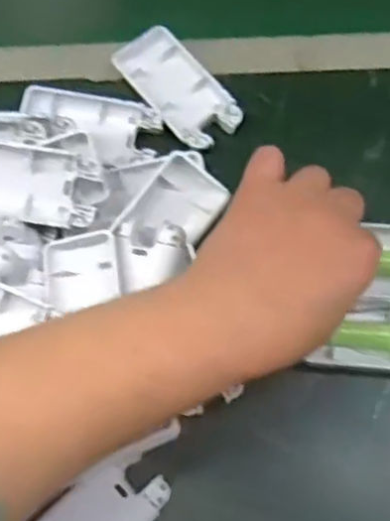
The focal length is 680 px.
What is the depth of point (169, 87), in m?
0.459
